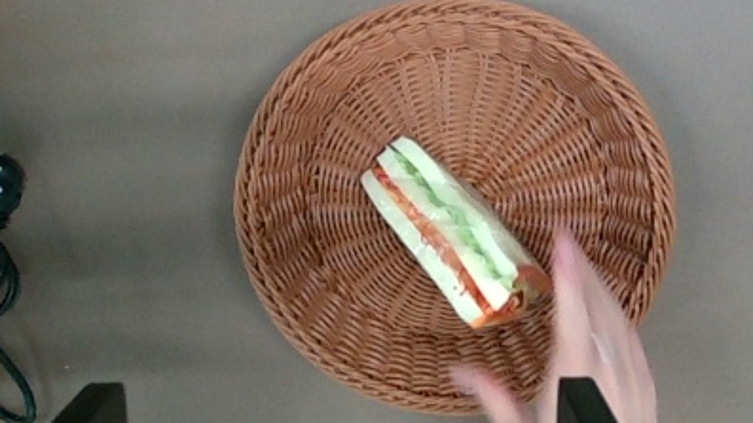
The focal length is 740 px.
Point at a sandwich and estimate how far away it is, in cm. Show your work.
Pixel: (482, 270)
Edges: (418, 261), (486, 203)
Apparent size = √((486 - 418)² + (261 - 203)²) = 89 px
Real size ≈ 5.6 cm
Distance from the camera = focal length × real size / apparent size = 740 × 5.6 / 89 = 46.6 cm
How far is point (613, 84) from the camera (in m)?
0.47
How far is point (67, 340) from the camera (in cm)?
59.0
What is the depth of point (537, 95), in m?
0.51
